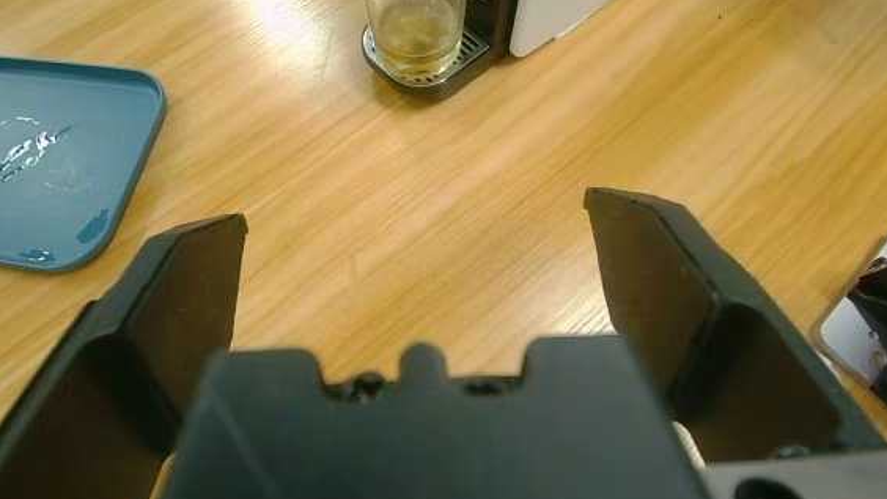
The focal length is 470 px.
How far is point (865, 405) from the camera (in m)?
0.265
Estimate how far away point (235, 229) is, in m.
0.120
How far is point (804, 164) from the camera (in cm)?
33.3
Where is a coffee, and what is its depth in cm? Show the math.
Pixel: (415, 40)
Edges: (377, 37), (460, 29)
Size in pixels = sqrt((460 - 377)**2 + (37 - 29)**2) = 83 px
Physical size ~ 5.7 cm
Depth = focal length * physical size / size in pixels = 470 * 5.7 / 83 = 32.3 cm
